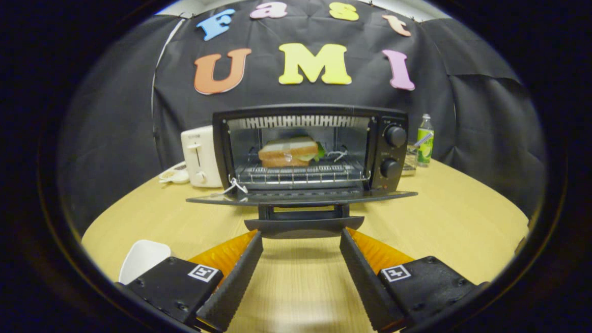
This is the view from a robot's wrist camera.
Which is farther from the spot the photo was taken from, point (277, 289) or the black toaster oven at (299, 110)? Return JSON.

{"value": "black toaster oven at (299, 110)"}

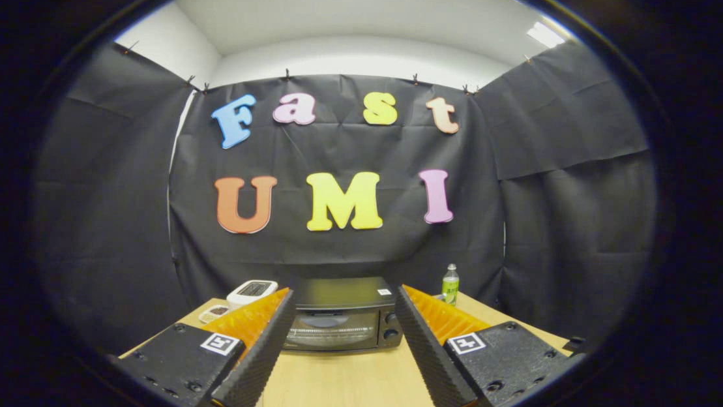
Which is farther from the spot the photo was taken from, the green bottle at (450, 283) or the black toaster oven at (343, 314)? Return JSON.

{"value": "green bottle"}

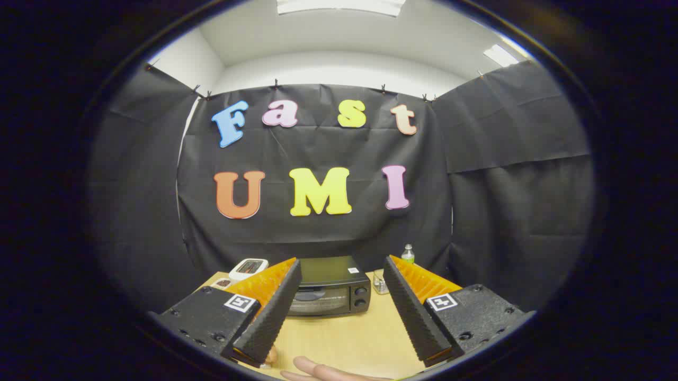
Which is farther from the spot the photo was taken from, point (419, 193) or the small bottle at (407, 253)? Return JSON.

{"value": "point (419, 193)"}

